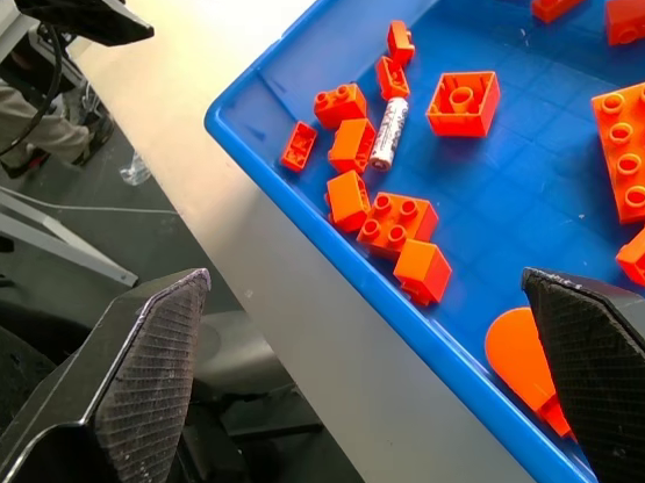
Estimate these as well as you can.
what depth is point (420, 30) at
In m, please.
0.320

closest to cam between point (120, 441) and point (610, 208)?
point (120, 441)

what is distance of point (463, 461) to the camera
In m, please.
0.189

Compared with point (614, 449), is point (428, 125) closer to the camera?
No

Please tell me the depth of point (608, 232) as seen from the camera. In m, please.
0.201

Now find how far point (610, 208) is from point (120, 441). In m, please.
0.219

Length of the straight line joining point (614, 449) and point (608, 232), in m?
0.159

